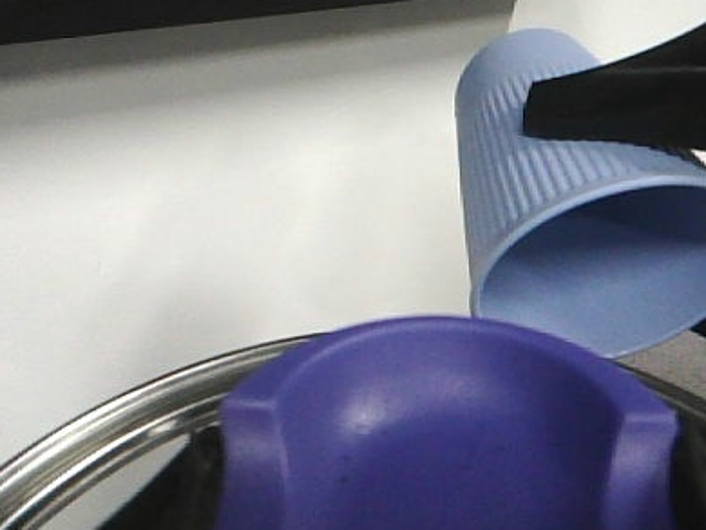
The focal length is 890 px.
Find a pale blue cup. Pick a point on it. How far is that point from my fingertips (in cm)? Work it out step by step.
Where the fingertips would meet: pixel (443, 493), depth ≈ 11.6 cm
Pale blue cup: pixel (603, 245), depth ≈ 31.4 cm
Ahead = object depth − fingertip depth = 31.4 − 11.6 = 19.8 cm
Right of the fingertips ≈ 5.6 cm
Down from the fingertips ≈ -3.1 cm
Total distance = √(ahead² + right² + down²) = √(19.8² + 5.6² + (-3.1)²) = 20.8 cm
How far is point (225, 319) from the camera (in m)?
0.459
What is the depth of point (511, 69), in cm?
31.4
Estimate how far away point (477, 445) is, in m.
0.125
